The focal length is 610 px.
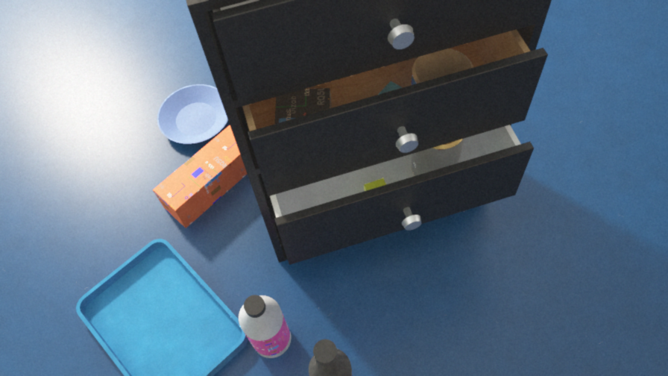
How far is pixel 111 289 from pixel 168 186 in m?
0.20

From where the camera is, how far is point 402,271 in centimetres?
105.5

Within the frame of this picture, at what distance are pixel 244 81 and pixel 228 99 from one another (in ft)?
0.14

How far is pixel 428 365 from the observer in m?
0.97

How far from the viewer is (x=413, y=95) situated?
70.2 centimetres

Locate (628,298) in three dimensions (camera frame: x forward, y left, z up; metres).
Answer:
(1.007, -0.491, -0.183)

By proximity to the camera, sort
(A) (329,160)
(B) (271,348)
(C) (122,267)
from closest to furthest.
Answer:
(A) (329,160) → (B) (271,348) → (C) (122,267)

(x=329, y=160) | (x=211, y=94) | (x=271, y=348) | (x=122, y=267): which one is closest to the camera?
(x=329, y=160)

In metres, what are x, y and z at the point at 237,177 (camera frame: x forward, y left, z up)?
(1.157, 0.185, 0.019)

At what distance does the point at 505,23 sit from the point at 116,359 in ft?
2.55

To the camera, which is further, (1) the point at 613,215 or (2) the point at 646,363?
(1) the point at 613,215

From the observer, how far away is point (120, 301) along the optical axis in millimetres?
1057

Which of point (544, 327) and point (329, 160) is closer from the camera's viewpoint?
point (329, 160)

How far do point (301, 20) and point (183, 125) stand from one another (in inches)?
27.47

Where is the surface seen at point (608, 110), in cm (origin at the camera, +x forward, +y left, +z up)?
(119.9, -54.4, 15.4)

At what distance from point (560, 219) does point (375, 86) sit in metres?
0.46

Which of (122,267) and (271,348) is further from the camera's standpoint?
(122,267)

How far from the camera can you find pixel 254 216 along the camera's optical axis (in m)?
1.13

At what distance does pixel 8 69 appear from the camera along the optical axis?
1.35 meters

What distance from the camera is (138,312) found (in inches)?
41.13

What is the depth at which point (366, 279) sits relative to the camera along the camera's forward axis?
3.452 ft

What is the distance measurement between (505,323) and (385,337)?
0.650ft

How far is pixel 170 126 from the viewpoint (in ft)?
4.04
